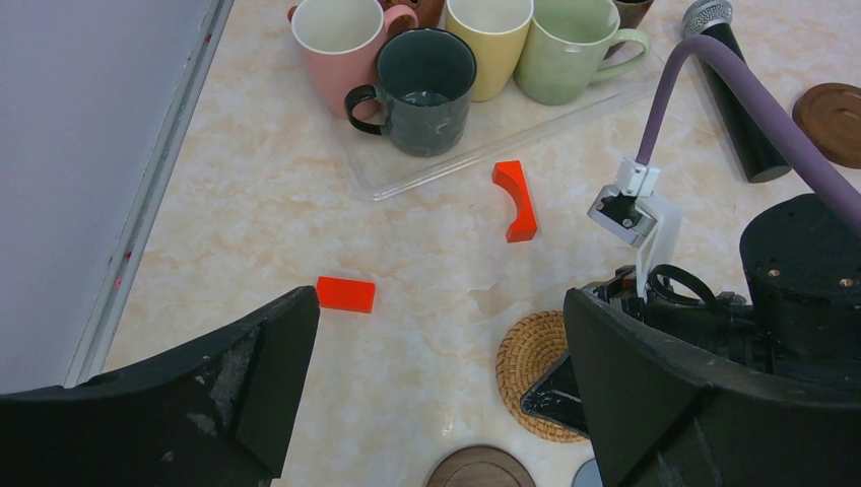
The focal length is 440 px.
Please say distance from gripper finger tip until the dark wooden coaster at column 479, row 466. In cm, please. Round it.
25

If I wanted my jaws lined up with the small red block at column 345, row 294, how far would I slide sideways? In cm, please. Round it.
8 to the left

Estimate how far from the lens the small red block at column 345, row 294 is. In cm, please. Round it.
38

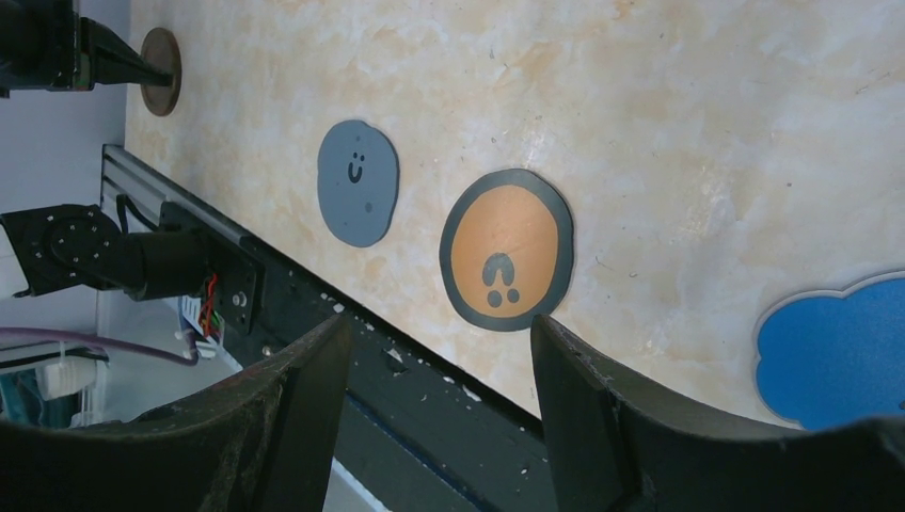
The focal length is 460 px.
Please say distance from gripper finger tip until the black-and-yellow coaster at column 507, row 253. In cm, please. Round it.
11

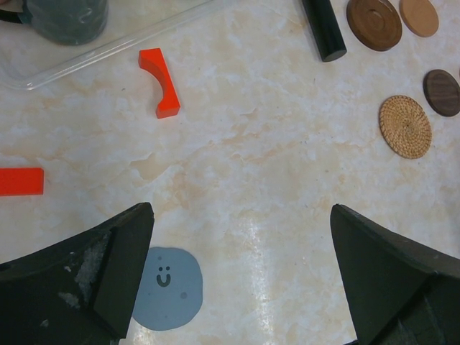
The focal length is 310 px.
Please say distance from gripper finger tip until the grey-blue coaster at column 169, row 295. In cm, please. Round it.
22

